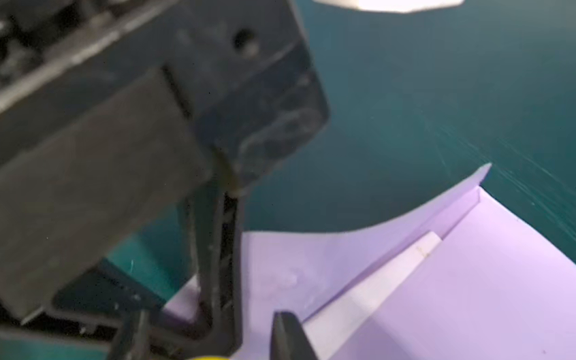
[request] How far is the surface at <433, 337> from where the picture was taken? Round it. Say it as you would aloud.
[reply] Eighteen centimetres
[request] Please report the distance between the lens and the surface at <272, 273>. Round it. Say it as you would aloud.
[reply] Fifteen centimetres
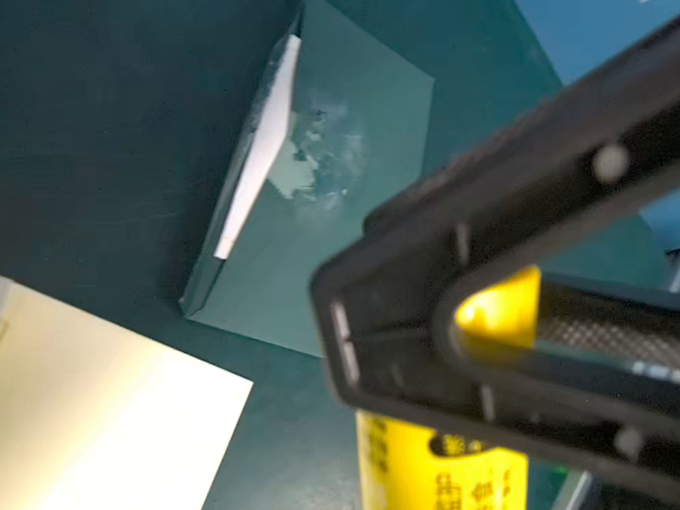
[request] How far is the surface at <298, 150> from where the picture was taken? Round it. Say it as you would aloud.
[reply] Twenty-eight centimetres
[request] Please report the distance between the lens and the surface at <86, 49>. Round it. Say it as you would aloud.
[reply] Twenty-five centimetres
